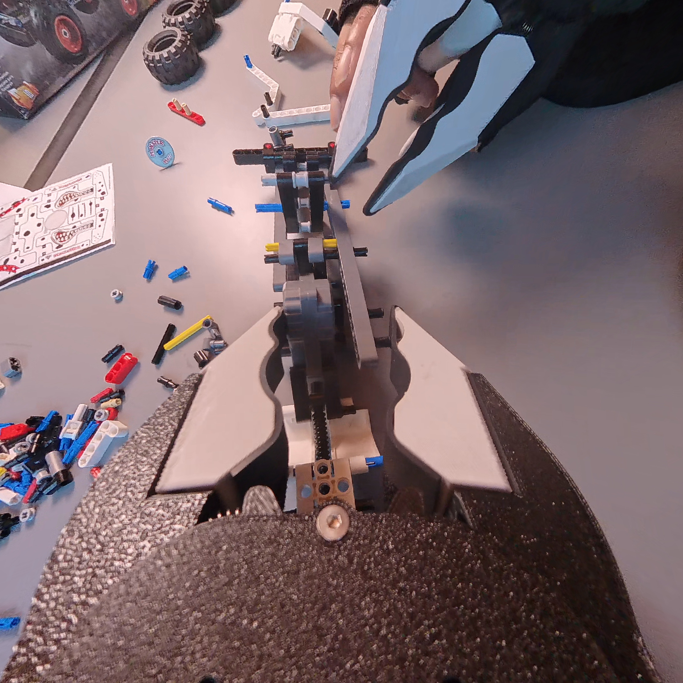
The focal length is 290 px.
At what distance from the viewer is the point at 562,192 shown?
19.0 cm

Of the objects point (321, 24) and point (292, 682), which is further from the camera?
point (321, 24)

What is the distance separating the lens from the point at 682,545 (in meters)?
0.127

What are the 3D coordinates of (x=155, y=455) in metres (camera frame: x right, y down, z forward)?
(-0.044, 0.027, 0.068)

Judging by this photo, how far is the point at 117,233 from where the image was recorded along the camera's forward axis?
0.257 metres

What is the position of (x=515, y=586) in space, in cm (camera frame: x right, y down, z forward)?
(2.7, 3.8, 4.5)

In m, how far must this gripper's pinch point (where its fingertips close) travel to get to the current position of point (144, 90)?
0.382

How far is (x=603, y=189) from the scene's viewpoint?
0.185m

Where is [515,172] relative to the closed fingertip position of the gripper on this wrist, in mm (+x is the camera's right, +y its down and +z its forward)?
(122, -104, 48)

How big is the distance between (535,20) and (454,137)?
5.9 cm

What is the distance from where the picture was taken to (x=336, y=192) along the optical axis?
180 millimetres

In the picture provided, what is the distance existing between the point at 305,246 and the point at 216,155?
190 millimetres

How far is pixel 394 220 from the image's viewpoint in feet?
0.682

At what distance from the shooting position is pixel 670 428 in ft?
0.462

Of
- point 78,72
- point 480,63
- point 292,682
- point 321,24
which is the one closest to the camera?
point 292,682

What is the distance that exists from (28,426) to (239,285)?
0.574 ft

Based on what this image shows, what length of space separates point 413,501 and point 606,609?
3.2 centimetres

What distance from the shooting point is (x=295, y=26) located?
0.260 metres

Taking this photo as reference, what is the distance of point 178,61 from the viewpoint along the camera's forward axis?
292mm

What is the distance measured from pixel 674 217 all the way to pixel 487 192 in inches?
4.16

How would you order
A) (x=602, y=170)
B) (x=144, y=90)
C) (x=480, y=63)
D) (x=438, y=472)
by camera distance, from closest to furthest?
(x=438, y=472) → (x=480, y=63) → (x=602, y=170) → (x=144, y=90)

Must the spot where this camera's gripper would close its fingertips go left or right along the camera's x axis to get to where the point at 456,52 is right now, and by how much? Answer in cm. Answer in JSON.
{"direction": "right", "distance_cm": 6.2}

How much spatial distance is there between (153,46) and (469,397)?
453mm

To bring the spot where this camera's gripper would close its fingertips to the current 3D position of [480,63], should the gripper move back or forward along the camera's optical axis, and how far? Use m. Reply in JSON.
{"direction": "back", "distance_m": 0.021}

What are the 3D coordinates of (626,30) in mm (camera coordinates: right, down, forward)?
(193, -211, 194)

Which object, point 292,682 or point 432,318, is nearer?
point 292,682

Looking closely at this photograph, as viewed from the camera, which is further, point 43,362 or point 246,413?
point 43,362
